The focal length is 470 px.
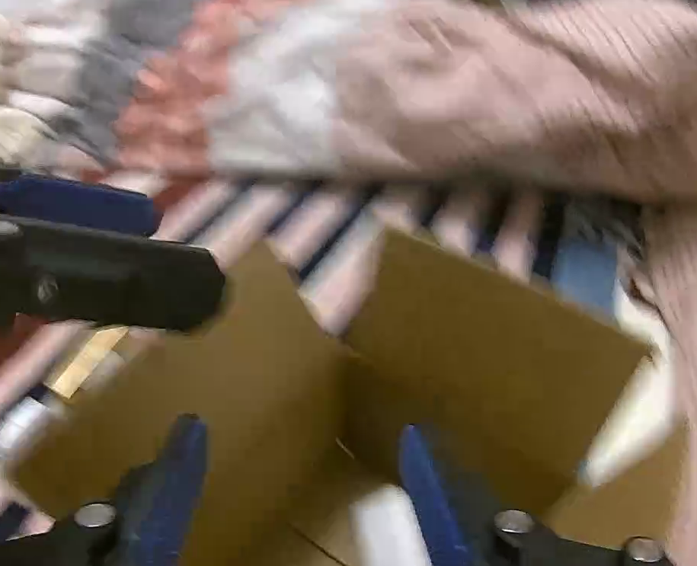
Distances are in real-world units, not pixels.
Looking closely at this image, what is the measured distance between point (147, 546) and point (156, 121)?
0.599m

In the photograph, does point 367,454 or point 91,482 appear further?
point 367,454

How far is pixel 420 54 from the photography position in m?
0.465

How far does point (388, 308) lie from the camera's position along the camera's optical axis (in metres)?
0.206

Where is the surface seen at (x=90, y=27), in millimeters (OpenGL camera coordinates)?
(-427, 452, -631)

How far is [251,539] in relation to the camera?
0.233 metres

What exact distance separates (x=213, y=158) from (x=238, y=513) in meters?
0.443

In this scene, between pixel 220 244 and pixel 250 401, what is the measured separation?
0.296 m

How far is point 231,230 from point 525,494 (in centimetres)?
38.3

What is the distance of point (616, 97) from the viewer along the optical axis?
1.147 ft

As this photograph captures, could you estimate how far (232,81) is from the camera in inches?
21.19

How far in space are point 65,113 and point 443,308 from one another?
0.702m

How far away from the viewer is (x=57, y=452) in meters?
0.128

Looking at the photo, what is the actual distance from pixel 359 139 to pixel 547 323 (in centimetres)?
36.0

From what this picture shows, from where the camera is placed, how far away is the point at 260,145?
0.525m

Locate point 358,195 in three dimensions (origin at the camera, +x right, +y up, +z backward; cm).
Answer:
(1.2, 9.9, -52.9)

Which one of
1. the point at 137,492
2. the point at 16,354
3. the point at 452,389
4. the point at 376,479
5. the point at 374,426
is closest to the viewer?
the point at 137,492

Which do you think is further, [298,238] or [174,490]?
[298,238]

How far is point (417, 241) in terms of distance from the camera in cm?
18.8

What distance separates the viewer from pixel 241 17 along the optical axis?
1.973ft

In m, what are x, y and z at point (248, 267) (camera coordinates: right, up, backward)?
(-0.042, 0.007, -0.195)

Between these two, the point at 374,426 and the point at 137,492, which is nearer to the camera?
the point at 137,492

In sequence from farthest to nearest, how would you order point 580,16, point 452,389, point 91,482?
1. point 580,16
2. point 452,389
3. point 91,482
